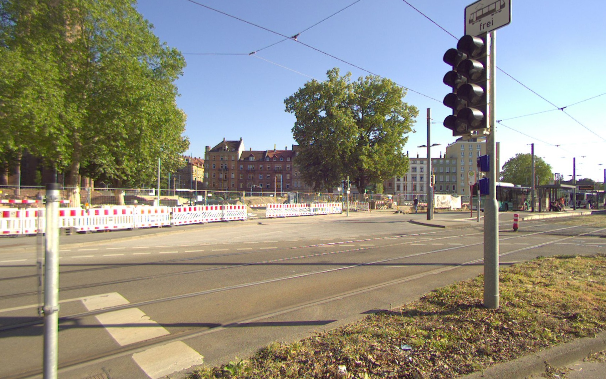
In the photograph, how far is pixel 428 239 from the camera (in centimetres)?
1221

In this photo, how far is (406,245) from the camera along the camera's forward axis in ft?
35.0

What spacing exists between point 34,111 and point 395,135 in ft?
154

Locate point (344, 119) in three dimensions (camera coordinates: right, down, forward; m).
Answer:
(5.81, -9.36, 48.52)

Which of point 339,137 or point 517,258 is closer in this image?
point 517,258

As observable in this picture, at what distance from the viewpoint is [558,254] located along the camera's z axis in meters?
8.14

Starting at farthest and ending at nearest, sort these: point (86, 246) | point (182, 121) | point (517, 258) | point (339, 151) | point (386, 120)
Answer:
point (339, 151), point (386, 120), point (182, 121), point (86, 246), point (517, 258)

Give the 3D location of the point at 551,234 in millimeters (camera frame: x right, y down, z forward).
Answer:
(10161, 1753, 14291)

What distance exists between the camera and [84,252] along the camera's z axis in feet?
30.6

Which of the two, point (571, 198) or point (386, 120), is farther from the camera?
point (571, 198)

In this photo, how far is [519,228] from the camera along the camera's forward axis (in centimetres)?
1674

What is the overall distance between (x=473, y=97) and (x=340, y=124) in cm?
4510

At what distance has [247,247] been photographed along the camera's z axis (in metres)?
10.0

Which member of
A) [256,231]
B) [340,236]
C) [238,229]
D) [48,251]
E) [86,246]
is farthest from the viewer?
[238,229]

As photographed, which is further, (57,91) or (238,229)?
(57,91)

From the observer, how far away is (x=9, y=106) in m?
21.4

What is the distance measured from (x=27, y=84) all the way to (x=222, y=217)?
583 inches

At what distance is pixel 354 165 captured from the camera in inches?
2233

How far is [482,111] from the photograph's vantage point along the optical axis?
154 inches

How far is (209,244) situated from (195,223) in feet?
30.0

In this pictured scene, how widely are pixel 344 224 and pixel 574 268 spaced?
12.6 metres

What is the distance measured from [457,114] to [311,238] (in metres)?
8.31

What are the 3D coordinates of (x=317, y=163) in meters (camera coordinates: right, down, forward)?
(2.23, -3.71, 53.38)
